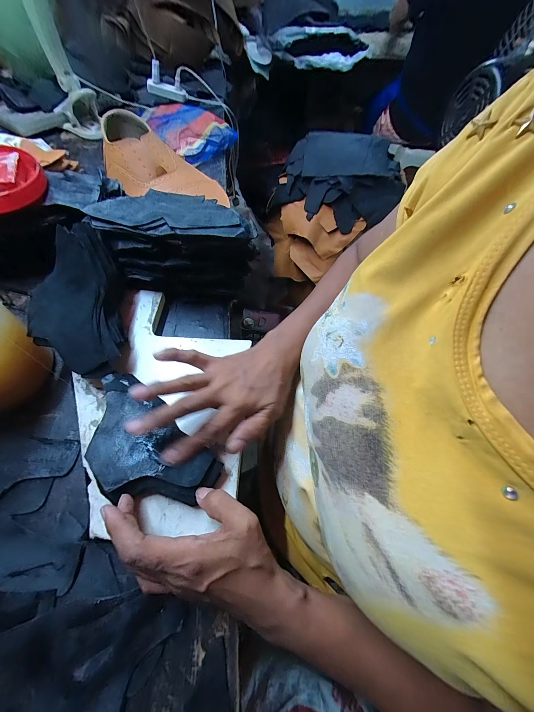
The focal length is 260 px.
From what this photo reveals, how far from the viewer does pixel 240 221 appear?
0.325m

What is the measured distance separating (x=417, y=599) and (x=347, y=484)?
0.060m

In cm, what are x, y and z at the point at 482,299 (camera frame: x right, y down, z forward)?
(11.8, -3.1, 14.2)

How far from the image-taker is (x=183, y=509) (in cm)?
24.9

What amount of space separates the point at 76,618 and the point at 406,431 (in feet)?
1.017

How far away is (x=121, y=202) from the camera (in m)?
0.344

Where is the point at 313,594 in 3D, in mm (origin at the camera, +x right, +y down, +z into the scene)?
(39, 201, 219)

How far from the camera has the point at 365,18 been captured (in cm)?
107.9

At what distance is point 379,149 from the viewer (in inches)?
33.65

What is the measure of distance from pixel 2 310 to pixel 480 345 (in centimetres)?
41.6

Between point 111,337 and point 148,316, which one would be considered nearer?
point 111,337

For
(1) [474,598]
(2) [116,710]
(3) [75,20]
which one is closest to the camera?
(1) [474,598]

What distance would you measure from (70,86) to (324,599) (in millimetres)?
1005

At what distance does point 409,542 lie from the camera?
0.459 ft

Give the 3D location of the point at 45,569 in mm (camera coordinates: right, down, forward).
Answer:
(-202, 194, 236)

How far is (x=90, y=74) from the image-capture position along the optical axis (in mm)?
648

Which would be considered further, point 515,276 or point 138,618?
point 138,618

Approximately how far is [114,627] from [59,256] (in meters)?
0.375

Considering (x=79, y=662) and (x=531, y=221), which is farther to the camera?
(x=79, y=662)

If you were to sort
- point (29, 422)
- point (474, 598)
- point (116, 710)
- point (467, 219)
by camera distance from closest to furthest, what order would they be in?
point (474, 598), point (467, 219), point (116, 710), point (29, 422)

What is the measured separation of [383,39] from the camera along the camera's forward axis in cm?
109.5

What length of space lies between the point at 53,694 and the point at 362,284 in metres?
0.389

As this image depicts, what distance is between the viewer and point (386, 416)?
168 mm
